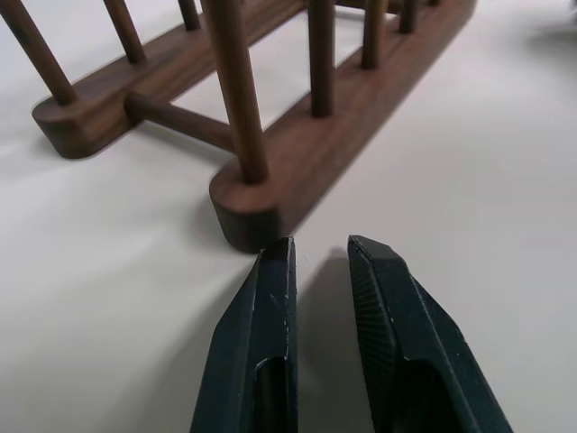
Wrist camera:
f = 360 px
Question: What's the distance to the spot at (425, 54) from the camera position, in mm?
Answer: Around 160 millimeters.

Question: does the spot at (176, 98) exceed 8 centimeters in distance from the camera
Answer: yes

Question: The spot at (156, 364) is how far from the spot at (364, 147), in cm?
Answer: Roughly 10.3 centimeters.

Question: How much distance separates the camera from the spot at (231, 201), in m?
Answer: Approximately 0.099 meters.

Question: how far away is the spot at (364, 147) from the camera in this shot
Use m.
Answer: That's 0.140 meters.

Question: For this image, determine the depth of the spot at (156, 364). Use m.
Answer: Around 0.088 meters.

